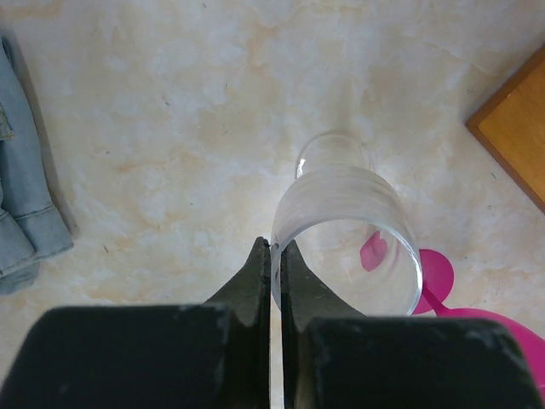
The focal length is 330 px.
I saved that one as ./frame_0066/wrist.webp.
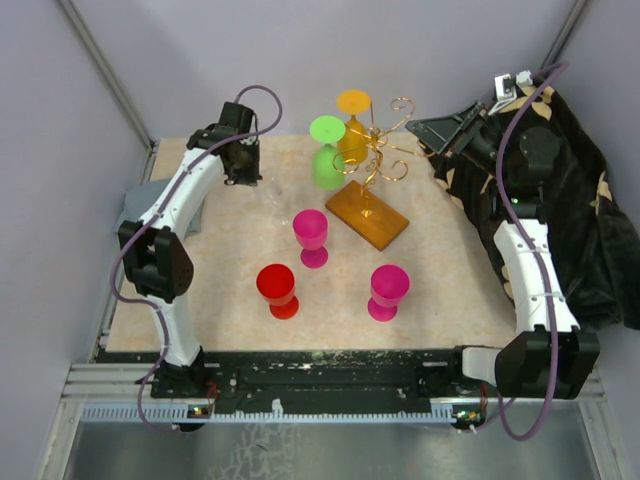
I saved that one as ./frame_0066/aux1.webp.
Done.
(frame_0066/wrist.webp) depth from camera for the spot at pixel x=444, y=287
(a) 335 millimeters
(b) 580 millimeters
a
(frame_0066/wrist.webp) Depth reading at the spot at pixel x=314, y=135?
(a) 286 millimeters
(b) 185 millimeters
a
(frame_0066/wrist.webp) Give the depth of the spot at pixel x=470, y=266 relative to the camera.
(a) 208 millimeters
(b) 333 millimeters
b
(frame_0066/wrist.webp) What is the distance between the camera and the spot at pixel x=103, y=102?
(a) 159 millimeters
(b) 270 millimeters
b
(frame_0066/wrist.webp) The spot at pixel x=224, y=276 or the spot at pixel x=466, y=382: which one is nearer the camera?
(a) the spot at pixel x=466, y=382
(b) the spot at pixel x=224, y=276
a
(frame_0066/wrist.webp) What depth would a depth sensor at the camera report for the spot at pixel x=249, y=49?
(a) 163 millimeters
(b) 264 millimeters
b
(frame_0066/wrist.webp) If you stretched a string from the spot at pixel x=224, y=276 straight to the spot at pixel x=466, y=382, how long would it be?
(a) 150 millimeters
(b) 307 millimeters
b
